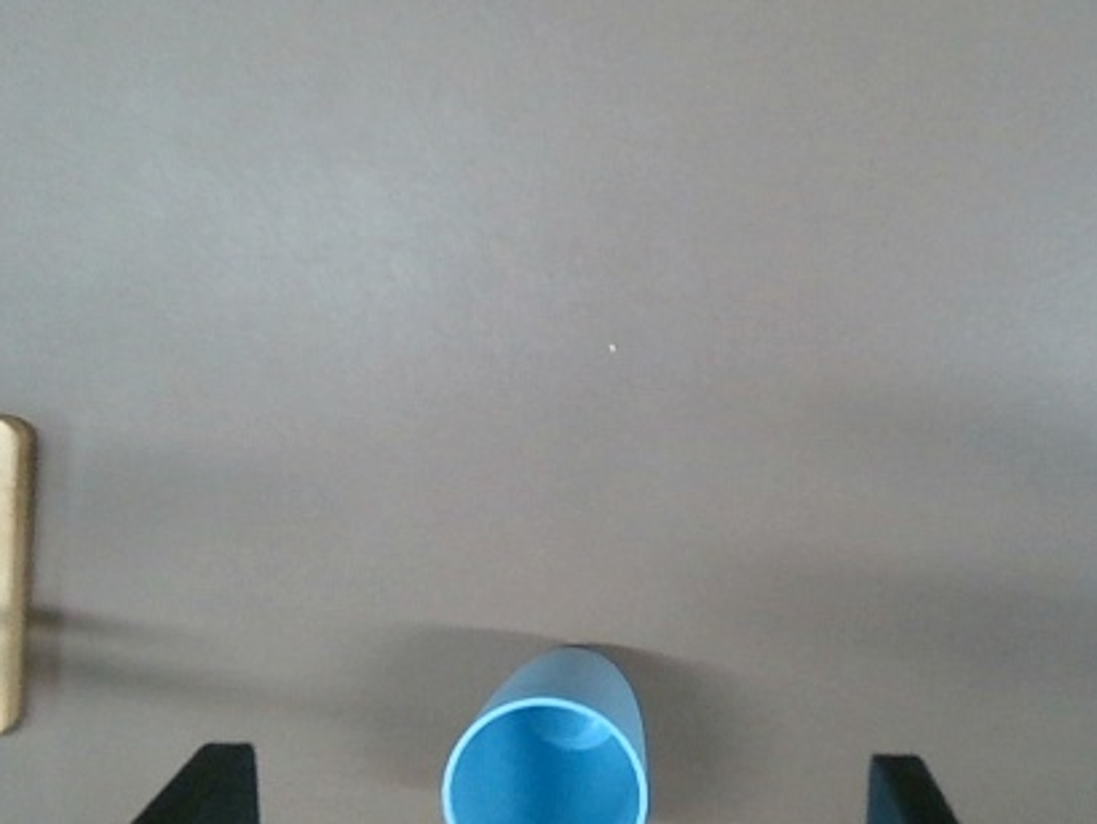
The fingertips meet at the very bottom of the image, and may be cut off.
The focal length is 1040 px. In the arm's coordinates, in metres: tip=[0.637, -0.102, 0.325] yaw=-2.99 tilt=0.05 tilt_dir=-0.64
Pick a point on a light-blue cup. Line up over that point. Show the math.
Light-blue cup: at (547, 779)
Going straight down, the gripper lands at: (633, 515)
Error right in the picture ≈ -0.041 m
Error up in the picture ≈ -0.117 m
Picture right, in the arm's axes = (cos(yaw), sin(yaw)) = (cos(-2.99), sin(-2.99)) = (-0.989, -0.151)
Picture up, in the arm's axes = (-sin(yaw), cos(yaw)) = (0.151, -0.989)
Move = error right * picture right + error up * picture up = -0.041 * (-0.989, -0.151) + (-0.117) * (0.151, -0.989) = (0.023, 0.122) m
Target = tip + move = (0.637, -0.102) + (0.023, 0.122) = (0.660, 0.020) m
Length of the move = sqrt(0.023^2 + 0.122^2) = 0.124 m
Lined up before moving (within 0.02 m)? 0.124 >= 0.02, so no
